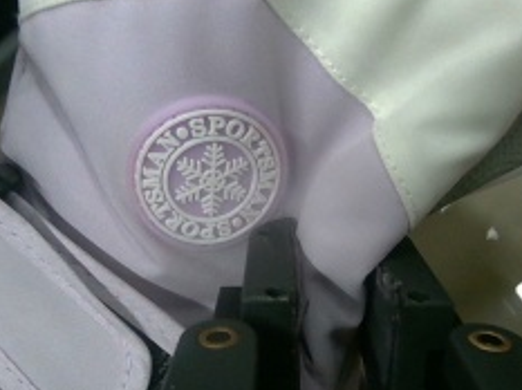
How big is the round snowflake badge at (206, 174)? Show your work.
Actual span: about 2.6 cm
Opposite edges: (156, 225), (259, 122)
Span in pixels = sqrt((259 - 156)^2 + (225 - 122)^2) = 146 px
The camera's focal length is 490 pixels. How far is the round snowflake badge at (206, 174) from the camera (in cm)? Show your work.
Distance from the camera = focal length * actual span / span in pixels = 490 * 2.6 / 146 = 8.7 cm
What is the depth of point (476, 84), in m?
0.076
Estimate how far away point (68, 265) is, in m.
0.084
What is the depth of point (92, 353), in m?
0.082
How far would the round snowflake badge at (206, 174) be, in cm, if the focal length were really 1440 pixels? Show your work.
Distance from the camera = focal length * actual span / span in pixels = 1440 * 2.6 / 146 = 25.6 cm
